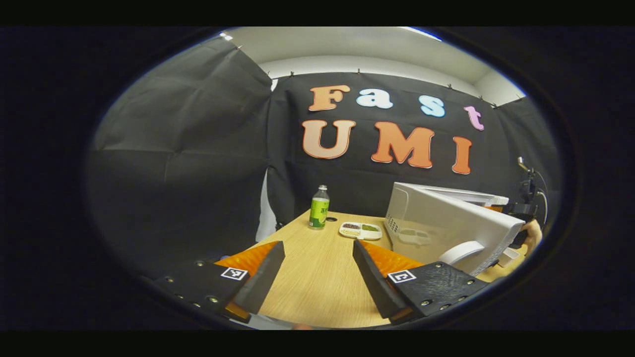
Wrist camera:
Q: For this image, determine the depth of the wooden table @ (317, 278).
[1] 281 mm
[2] 137 mm
[3] 67 mm
A: 1
Q: What distance separates point (269, 153) from the camera?
[1] 1098 mm
[2] 644 mm
[3] 378 mm
A: 1
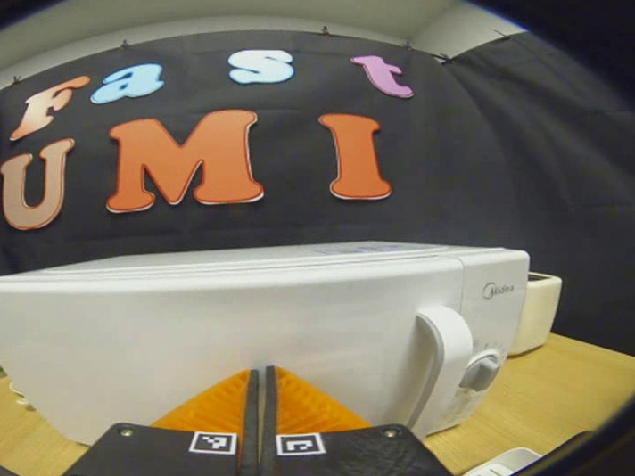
Q: For this image, determine the depth of point (350, 68).
[1] 284 mm
[2] 661 mm
[3] 433 mm
[4] 186 mm
A: 2
Q: What distance separates point (314, 356) from the camera?
[1] 140 mm
[2] 32 mm
[3] 66 mm
A: 1
